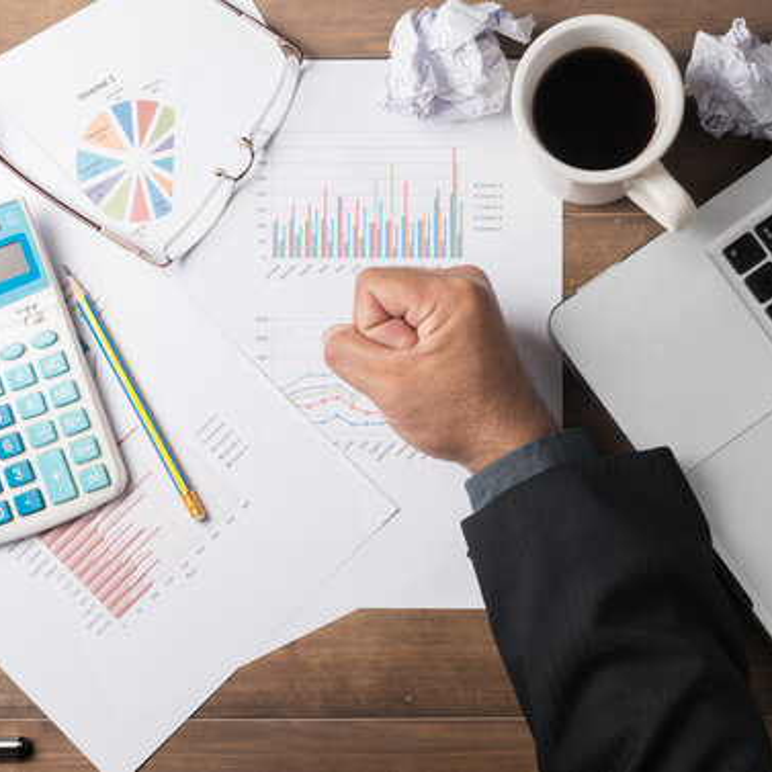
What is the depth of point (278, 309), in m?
0.664
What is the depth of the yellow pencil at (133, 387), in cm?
65.7
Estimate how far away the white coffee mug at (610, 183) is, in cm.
56.5
